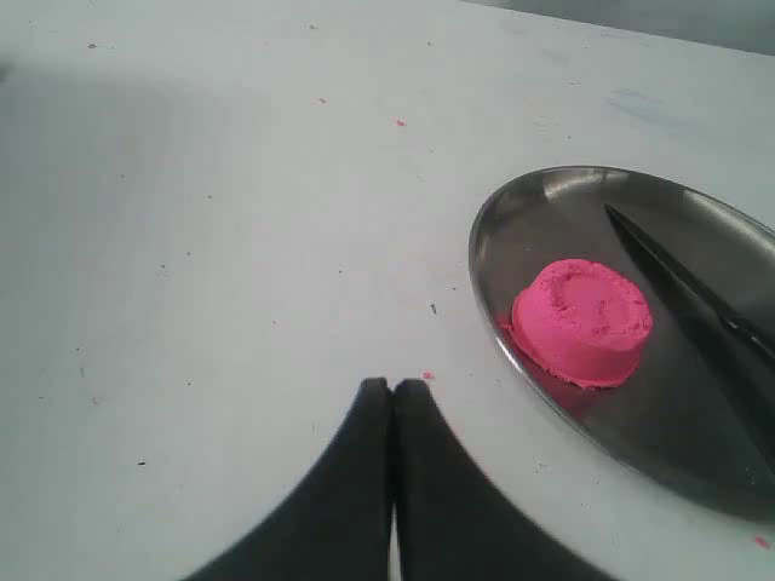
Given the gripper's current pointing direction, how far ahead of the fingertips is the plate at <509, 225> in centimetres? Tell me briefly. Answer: Still 27.5 cm.
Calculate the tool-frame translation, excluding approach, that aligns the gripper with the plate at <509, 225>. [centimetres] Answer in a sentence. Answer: Shift 7.9 cm right and 4.2 cm down.
